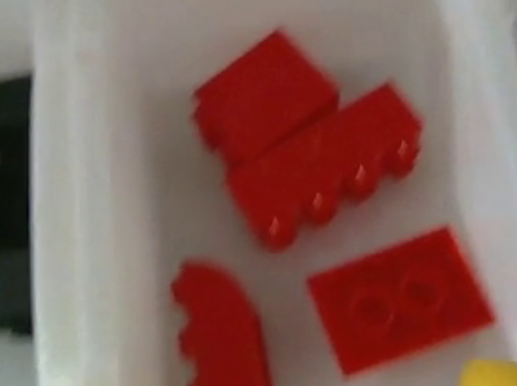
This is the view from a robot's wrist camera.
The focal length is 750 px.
If one arm comes in from the left edge of the photo and another from the right, which arm is nearer to the red lego at pixel 404,299, right or left?
=> right
From the camera's viewpoint, would 'go left of the small square red plastic brick at pixel 269,91' be a good hint for finding the red lego at pixel 404,299?
=> no
